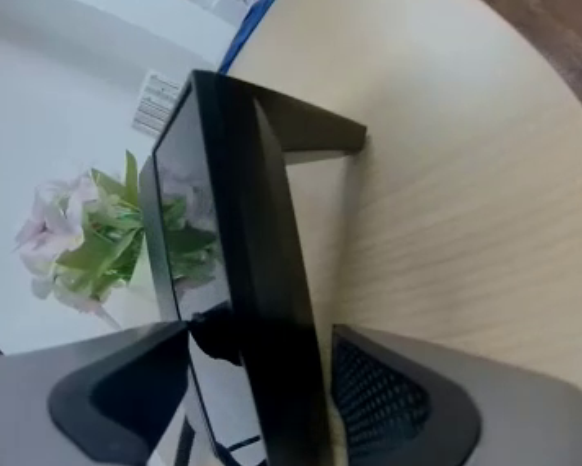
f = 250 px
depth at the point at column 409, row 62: 12.2 centimeters
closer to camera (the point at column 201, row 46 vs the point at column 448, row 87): the point at column 448, row 87
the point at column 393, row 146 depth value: 12.4 centimeters
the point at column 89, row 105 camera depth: 75.8 centimeters
